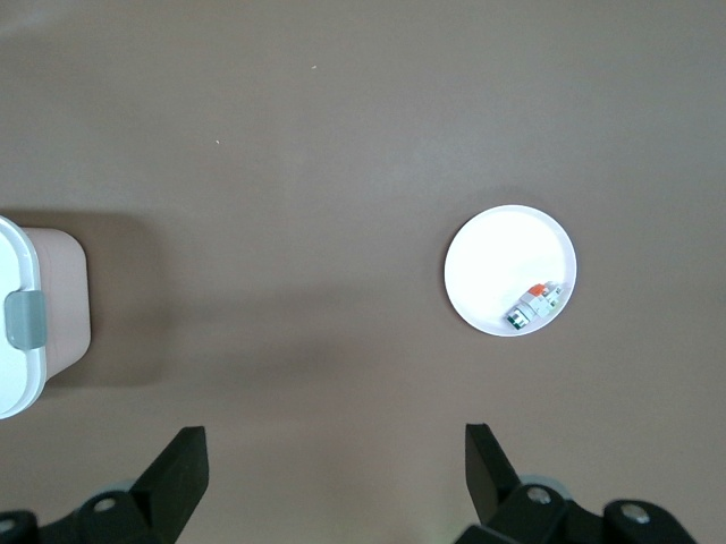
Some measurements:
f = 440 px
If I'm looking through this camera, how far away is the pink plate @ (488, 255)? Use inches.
24.4 inches

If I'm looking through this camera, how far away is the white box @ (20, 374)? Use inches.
19.0 inches

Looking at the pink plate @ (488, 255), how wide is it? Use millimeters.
187 millimeters

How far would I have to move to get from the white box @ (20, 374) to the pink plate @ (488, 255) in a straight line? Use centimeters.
59.0 centimeters

